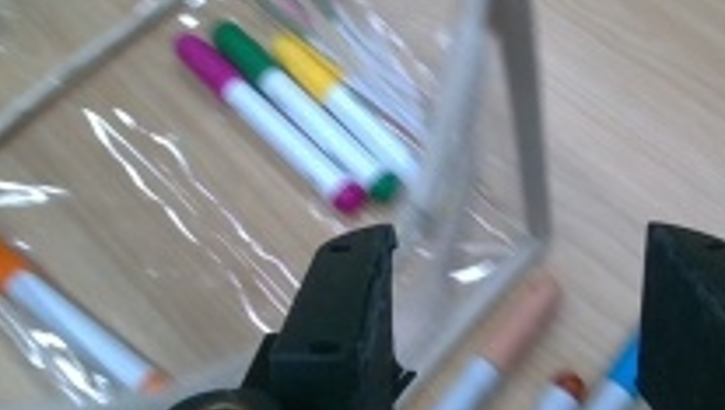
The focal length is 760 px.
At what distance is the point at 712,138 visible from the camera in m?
0.350

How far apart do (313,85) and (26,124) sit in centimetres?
14.8

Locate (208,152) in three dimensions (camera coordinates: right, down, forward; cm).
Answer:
(-7.3, -2.5, 38.2)

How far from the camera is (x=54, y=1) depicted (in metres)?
0.440

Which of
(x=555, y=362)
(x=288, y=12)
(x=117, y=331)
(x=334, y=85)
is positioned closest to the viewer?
(x=555, y=362)

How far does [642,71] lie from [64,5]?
311mm

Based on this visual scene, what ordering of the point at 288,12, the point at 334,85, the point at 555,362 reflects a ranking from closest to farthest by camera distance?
the point at 555,362 < the point at 334,85 < the point at 288,12

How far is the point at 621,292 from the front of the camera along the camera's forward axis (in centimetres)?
32.3

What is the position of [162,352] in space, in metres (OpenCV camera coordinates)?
(-0.085, 0.064, 0.339)

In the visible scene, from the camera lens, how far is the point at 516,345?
30.7cm

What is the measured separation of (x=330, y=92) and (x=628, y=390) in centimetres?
19.2

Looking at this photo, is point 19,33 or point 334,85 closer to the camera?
point 334,85

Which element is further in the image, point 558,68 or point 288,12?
point 288,12

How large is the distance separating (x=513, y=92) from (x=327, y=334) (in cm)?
17.6

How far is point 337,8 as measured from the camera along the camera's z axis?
413 mm

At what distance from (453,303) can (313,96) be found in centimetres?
12.3

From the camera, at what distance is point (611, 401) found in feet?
0.951

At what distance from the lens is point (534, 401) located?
30.8cm

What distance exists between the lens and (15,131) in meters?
0.402

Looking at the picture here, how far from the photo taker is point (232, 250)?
0.356 m

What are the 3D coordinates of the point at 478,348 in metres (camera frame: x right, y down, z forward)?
(0.048, 0.059, 0.310)
